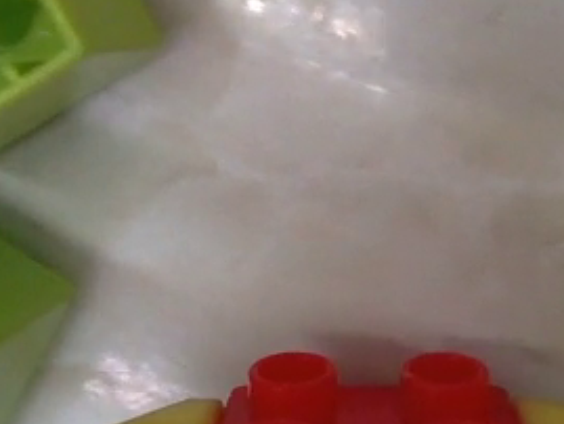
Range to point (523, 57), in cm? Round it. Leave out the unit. 9
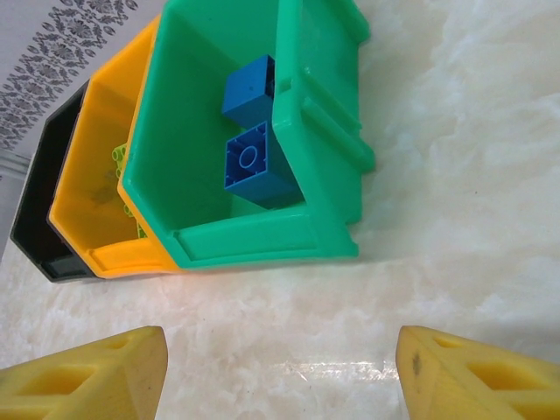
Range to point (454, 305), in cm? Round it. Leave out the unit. 14
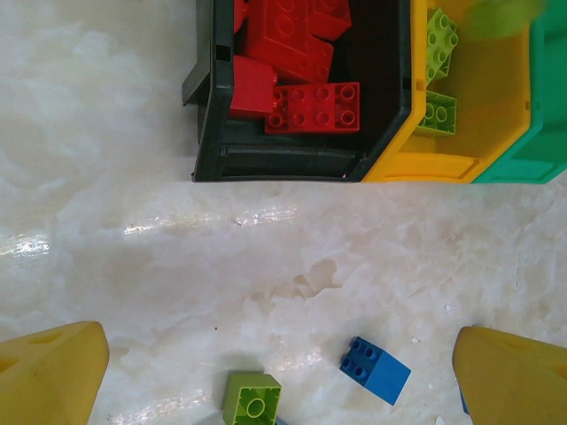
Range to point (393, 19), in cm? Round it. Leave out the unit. 21
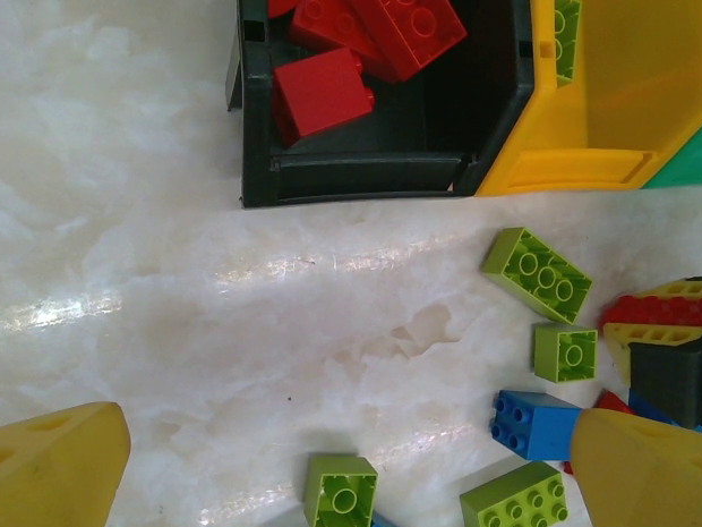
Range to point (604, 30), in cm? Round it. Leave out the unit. 28
